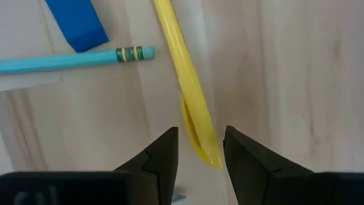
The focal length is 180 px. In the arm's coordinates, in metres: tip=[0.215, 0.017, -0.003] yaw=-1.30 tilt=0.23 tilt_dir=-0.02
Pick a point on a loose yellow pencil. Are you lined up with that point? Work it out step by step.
Loose yellow pencil: at (188, 85)
Where the gripper would land: (201, 134)
Error right in the image ≈ -0.008 m
Error up in the image ≈ 0.029 m
Image right, in the arm's axes = (cos(yaw), sin(yaw)) = (cos(-1.30), sin(-1.30)) = (0.267, -0.964)
Image up, in the arm's axes = (-sin(yaw), cos(yaw)) = (0.964, 0.267)
Move = error right * image right + error up * image up = -0.008 * (0.267, -0.964) + 0.029 * (0.964, 0.267) = (0.026, 0.015) m
New position = tip + move = (0.215, 0.017) + (0.026, 0.015) = (0.241, 0.032) m
Length of the move = sqrt(0.026^2 + 0.015^2) = 0.030 m
Lined up (within 0.02 m)? 0.030 >= 0.02, so no
